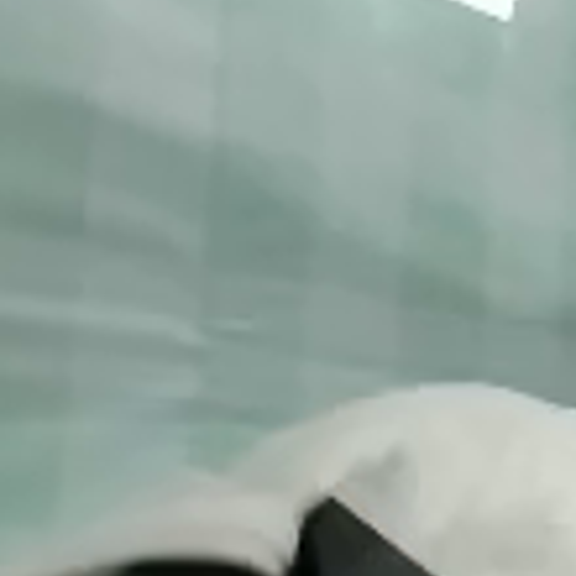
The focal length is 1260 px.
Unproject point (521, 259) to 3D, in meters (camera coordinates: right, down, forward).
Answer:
(0.083, -0.010, 0.448)

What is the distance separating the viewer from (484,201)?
0.441 m

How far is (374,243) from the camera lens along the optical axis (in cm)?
40.9

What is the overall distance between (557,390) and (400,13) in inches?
5.68

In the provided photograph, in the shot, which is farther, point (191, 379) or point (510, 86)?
point (510, 86)

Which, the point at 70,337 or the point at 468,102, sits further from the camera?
the point at 468,102

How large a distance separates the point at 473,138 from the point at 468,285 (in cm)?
5.2

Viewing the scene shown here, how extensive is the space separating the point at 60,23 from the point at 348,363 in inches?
5.30

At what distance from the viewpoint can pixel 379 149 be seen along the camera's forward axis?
0.414m

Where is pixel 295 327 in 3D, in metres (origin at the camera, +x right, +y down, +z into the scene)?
(0.002, 0.012, 0.384)

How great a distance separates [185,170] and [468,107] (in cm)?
12.3

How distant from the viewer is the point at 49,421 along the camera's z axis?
0.330m

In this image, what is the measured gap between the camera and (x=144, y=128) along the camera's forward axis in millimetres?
360

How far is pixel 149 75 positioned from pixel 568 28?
0.192 m

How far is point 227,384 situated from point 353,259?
6.5 centimetres

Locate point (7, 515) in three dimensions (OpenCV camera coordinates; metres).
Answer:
(-0.072, 0.058, 0.320)

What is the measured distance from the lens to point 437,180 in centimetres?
42.9

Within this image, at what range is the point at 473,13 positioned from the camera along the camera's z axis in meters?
0.450

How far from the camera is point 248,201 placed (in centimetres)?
37.9

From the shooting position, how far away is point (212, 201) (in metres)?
0.371
